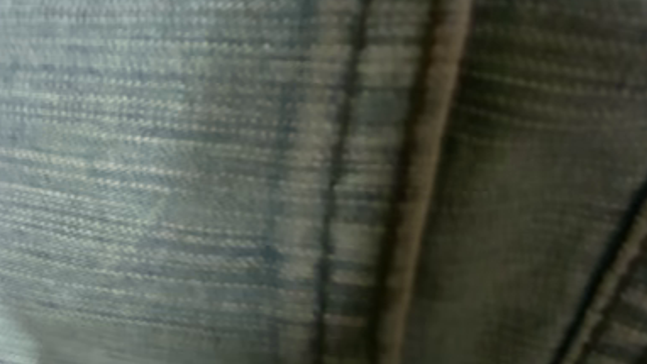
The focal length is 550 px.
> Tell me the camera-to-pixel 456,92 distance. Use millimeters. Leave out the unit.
70
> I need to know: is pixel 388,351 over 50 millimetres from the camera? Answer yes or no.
Yes
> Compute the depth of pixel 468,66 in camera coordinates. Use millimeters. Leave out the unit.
69
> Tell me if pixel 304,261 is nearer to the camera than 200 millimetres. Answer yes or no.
Yes
